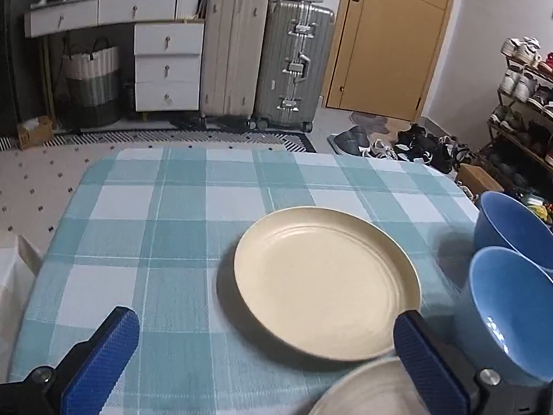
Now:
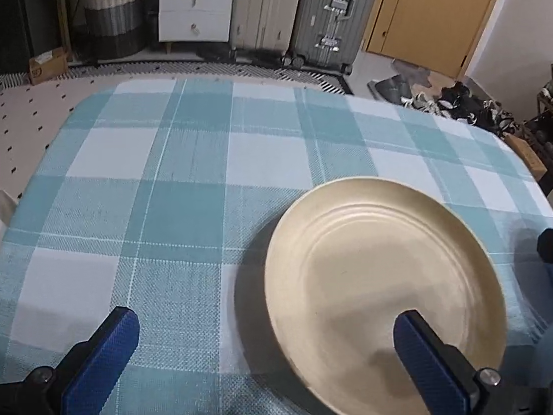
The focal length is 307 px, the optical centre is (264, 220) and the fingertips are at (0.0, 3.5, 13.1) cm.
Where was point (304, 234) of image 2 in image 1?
[261, 244]
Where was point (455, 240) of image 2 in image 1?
[378, 245]
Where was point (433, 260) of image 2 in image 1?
[360, 259]
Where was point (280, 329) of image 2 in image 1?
[250, 305]
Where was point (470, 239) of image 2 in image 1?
[390, 243]
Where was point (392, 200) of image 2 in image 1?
[326, 221]
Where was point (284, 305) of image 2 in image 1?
[250, 290]
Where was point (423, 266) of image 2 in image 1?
[352, 263]
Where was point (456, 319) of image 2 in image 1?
[382, 298]
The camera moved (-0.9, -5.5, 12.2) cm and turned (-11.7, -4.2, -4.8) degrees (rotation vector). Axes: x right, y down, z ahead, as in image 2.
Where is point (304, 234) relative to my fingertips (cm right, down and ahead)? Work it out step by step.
In image 1: (261, 244)
Lens distortion: small
Without the rotation = (261, 244) rotated by (11.7, 4.2, 4.8) degrees = (284, 182)
Shift in y = 182 - 234 = -52 px
Pixels from centre = 182 - 220 = -38 px
Depth = (focal length * move down - pixels from centre * move ahead) / shift = (307 * (-5.5) - (-38) * 12.2) / (-52) = (-1688.5 - (-463.6)) / (-52) = -1224.9 / (-52) = 23.6 cm
Right of the camera = (x - centre x) * depth / focal length = (304 - 264) * 23.6 / 307 = 3.1 cm
Down from the camera = (y - centre y) * depth / focal length = (234 - 220) * 23.6 / 307 = 1.1 cm
Offset = (right, down, depth) - fingertips = (3.1, 1.1, 23.6) - (0.0, 3.5, 13.1) = (3.1, -2.4, 10.5) cm
Between the fingers? no
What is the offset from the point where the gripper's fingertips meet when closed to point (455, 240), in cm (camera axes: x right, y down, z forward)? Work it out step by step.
In image 1: (378, 245)
Lens distortion: too large to triangulate
Depth by eye: about 26.3 cm
Right of the camera: about 19.1 cm
Down from the camera: about 2.0 cm
Offset = (right, down, depth) - fingertips = (19.1, 2.0, 26.3) - (0.0, 3.5, 13.1) = (19.1, -1.5, 13.2) cm
Between the fingers? no
